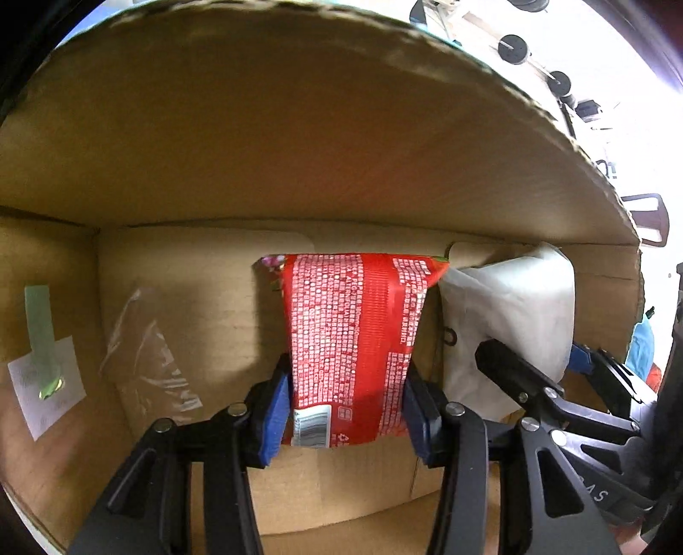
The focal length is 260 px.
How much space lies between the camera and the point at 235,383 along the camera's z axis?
0.398 ft

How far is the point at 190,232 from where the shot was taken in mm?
105

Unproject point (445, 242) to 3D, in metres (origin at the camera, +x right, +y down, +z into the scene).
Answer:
(0.064, -0.030, 0.154)

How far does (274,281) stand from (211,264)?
0.031 m

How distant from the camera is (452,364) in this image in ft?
0.489

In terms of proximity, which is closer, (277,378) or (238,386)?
(277,378)

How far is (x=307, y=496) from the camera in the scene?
5.77 inches

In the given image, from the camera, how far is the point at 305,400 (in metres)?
0.102

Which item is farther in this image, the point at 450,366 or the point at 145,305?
the point at 450,366

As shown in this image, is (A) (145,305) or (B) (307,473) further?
(B) (307,473)

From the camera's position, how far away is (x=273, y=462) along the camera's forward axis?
0.135 meters

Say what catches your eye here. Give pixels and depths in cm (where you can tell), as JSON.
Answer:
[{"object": "clear film", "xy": [149, 363]}, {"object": "open cardboard box", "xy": [298, 149]}, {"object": "taped label", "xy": [42, 375]}, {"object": "red snack packet", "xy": [351, 324], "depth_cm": 10.0}, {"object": "white bag", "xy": [512, 307]}]

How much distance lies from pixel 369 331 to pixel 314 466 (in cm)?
11.3

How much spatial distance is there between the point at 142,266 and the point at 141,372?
2.21 inches

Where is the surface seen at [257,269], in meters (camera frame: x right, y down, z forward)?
(-0.040, -0.010, 0.118)

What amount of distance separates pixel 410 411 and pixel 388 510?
0.175 metres

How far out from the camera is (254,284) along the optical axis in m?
0.119

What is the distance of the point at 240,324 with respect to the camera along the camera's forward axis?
11.8 centimetres
